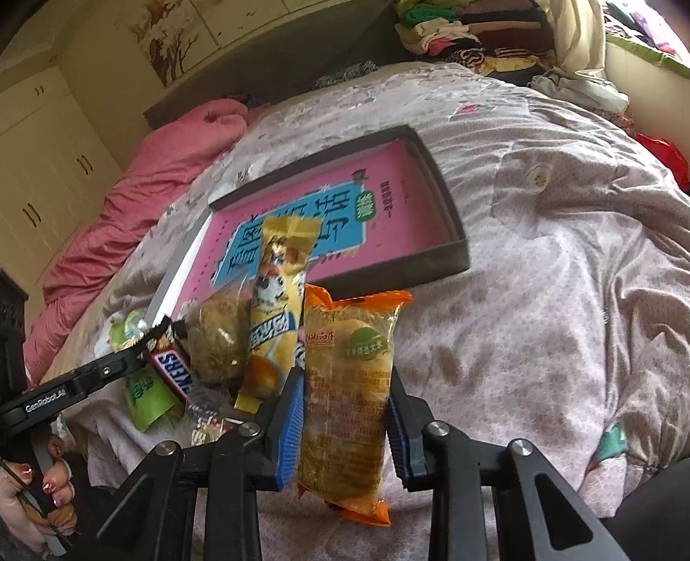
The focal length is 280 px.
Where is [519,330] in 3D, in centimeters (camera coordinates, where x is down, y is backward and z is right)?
(2.4, -12.6, 9.1)

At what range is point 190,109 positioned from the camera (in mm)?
1742

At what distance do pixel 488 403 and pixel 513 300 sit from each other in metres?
0.06

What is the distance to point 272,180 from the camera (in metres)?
0.36

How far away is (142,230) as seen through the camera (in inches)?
25.36

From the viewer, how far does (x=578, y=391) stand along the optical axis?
0.09m

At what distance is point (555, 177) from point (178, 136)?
927mm

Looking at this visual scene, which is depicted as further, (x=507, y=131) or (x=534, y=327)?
(x=507, y=131)

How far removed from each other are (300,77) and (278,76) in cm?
16.7

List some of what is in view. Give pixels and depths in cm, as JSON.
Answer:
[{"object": "brown cake", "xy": [217, 339], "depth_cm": 15.5}, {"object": "long yellow packet", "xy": [279, 302], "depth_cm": 14.5}, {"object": "orange snack packet", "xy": [348, 348], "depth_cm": 10.0}, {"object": "mauve quilt", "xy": [556, 279], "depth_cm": 13.7}]

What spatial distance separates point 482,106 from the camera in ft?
1.22

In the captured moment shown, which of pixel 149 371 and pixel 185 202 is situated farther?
pixel 185 202

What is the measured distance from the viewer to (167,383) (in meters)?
0.16

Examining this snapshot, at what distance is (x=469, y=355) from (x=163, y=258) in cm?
39.8

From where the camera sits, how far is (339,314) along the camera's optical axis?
0.10 metres

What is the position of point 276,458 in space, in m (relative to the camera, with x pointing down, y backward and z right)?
(0.047, -0.064, -0.019)

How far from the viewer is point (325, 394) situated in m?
0.10

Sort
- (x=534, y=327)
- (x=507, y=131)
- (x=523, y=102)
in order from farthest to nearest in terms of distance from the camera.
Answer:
(x=523, y=102)
(x=507, y=131)
(x=534, y=327)
